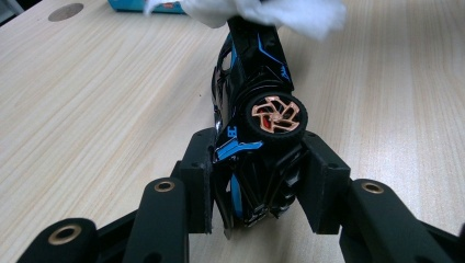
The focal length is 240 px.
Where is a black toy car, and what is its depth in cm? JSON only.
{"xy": [260, 115], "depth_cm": 7.8}
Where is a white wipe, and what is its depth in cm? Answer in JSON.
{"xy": [314, 18], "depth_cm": 11.1}
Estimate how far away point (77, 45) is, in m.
0.269
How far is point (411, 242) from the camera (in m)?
0.049
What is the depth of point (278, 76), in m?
0.089
